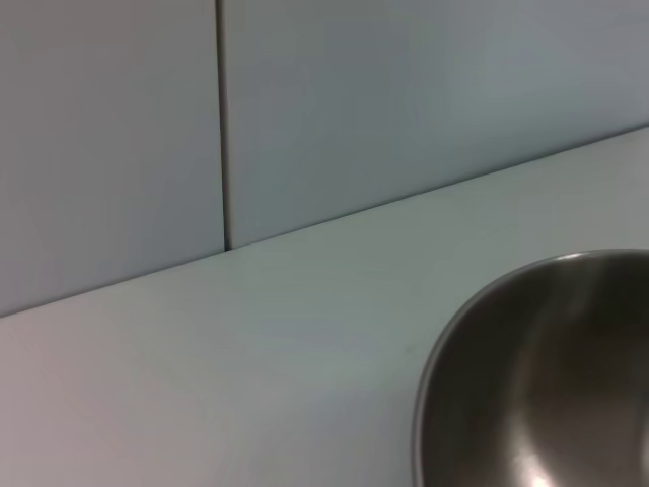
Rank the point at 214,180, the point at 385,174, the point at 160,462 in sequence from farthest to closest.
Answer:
the point at 385,174, the point at 214,180, the point at 160,462

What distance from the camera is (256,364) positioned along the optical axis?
31.3cm

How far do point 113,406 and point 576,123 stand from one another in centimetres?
36.3

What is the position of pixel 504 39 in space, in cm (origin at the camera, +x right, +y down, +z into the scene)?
(10.8, -12.0, 36.0)

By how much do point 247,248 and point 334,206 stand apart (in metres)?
0.061

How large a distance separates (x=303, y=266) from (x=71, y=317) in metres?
0.130

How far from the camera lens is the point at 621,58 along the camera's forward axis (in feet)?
1.391

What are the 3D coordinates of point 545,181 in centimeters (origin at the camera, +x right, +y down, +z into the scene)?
(15.6, -4.5, 42.7)

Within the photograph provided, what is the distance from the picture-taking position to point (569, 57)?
397mm

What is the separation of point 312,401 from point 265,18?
0.591 ft

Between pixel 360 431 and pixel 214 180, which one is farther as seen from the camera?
pixel 214 180

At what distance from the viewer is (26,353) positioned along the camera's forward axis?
1.028ft

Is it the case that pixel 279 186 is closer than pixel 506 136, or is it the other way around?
pixel 279 186

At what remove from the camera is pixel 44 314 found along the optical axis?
332 mm

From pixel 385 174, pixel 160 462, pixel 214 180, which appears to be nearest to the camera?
pixel 160 462

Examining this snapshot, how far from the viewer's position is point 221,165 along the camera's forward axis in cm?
32.6

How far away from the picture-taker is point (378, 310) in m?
0.340

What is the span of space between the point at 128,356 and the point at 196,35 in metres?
0.160

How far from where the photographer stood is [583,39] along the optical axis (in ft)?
1.286

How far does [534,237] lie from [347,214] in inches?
4.62

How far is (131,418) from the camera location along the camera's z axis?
28.9 cm

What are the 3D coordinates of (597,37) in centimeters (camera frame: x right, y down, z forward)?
(17.8, -13.3, 39.7)

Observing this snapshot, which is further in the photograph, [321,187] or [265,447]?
[321,187]
